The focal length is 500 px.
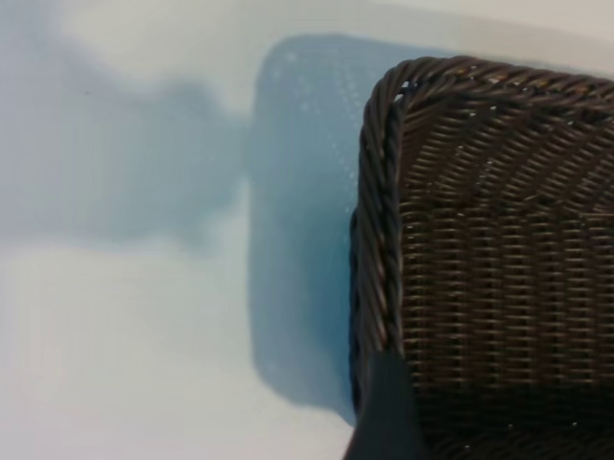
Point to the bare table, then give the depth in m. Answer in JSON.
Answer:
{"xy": [124, 317], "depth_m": 0.249}

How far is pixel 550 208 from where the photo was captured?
0.31 meters

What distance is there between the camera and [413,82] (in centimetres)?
21.0

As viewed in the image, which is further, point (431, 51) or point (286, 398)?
point (431, 51)

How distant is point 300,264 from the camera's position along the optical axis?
281 mm

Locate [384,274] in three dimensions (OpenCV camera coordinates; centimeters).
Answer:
(2.8, 2.2, 19.3)

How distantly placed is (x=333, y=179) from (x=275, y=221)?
0.04 metres

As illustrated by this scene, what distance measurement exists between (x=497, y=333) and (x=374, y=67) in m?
0.18

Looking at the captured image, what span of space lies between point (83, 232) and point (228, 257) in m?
0.07

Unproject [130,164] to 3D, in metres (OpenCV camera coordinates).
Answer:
(-0.096, -0.028, 0.264)

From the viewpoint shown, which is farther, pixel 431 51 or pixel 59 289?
pixel 431 51

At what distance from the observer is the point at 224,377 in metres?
0.26

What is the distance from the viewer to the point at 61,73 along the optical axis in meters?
0.26

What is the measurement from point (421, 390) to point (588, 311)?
4.82 inches

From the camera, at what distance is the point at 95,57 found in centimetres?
27.0

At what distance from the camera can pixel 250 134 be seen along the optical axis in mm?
288

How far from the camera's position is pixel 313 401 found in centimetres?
26.8
